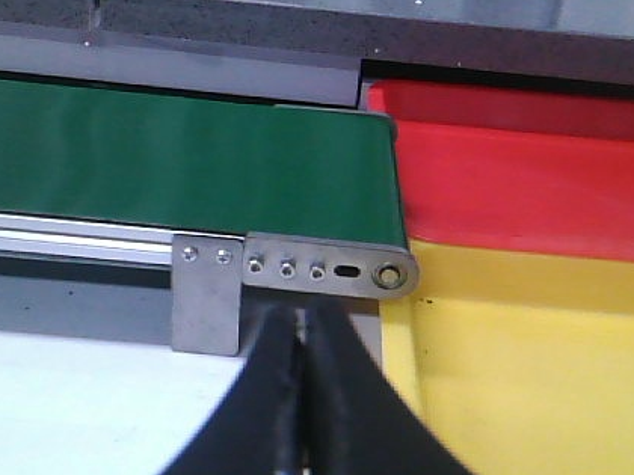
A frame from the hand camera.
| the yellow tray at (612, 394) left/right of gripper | Right. |
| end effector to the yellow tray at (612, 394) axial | 20.1 centimeters. |
